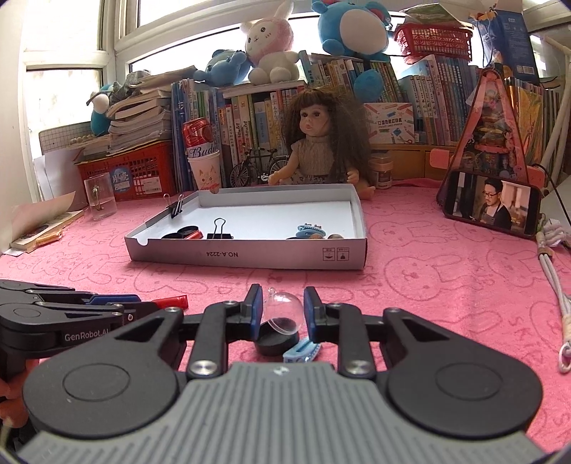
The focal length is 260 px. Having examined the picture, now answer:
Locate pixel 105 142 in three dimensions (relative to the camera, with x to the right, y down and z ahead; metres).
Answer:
(-0.521, -0.250, 0.631)

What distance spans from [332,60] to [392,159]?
0.961ft

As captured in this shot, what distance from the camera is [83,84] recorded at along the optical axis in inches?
26.61

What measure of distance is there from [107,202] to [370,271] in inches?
23.78

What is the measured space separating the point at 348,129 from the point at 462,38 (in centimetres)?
46.0

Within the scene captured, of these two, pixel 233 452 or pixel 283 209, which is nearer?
pixel 233 452

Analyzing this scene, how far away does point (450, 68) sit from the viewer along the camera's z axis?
478 mm

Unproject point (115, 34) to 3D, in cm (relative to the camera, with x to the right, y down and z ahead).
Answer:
(-67.2, -77.9, 69.9)

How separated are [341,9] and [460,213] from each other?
0.558 meters

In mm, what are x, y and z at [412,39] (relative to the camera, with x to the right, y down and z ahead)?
(329, -476, 488)

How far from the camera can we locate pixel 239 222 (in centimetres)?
41.7

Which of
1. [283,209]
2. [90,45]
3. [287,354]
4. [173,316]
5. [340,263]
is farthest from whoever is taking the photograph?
[90,45]

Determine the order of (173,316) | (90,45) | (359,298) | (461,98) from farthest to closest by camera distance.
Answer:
(90,45), (461,98), (359,298), (173,316)

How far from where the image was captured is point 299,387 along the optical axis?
0.165 ft

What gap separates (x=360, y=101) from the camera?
1.810 feet

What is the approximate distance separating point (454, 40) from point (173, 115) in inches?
30.05

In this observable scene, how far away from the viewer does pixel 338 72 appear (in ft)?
1.884

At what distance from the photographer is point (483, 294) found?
0.197 metres

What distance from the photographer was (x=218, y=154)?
601 mm

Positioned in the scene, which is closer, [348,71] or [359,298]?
[359,298]

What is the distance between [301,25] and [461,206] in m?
0.677

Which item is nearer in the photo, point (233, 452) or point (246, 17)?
point (233, 452)

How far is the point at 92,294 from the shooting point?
0.184 meters
